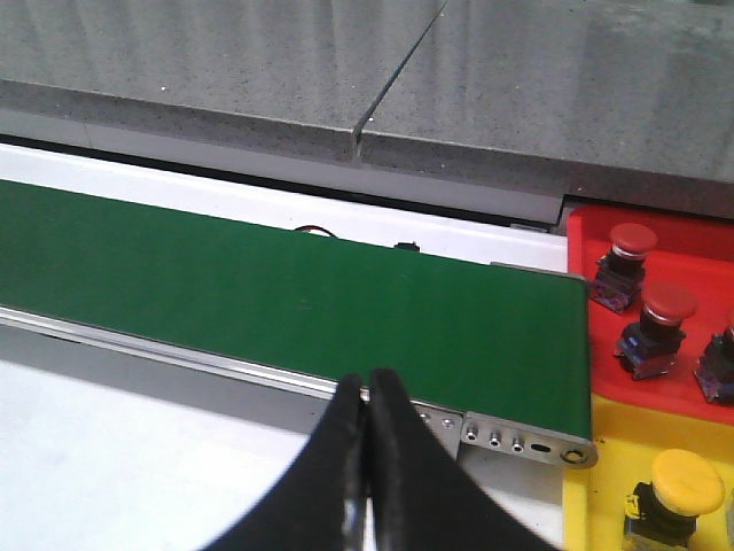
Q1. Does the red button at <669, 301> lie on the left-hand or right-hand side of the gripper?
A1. right

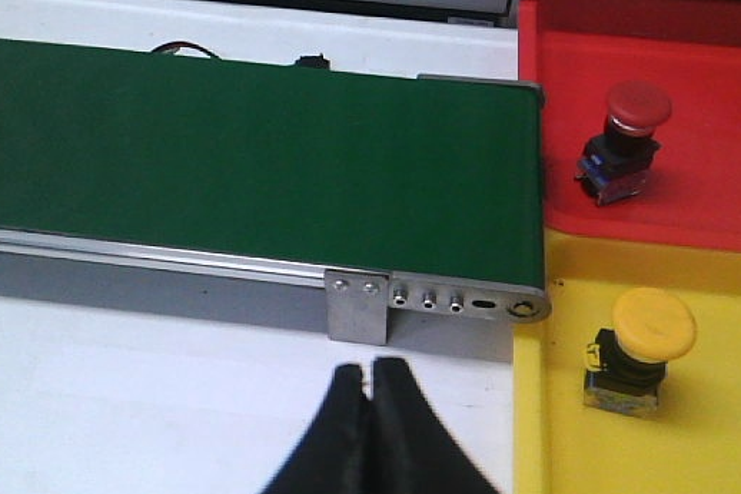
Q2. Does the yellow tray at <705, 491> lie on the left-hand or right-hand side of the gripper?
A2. right

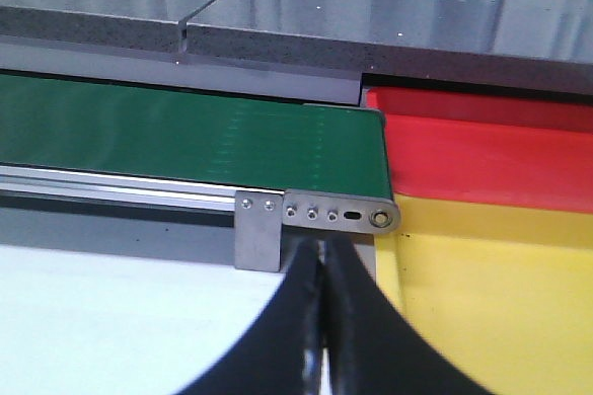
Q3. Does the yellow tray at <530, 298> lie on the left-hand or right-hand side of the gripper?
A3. right

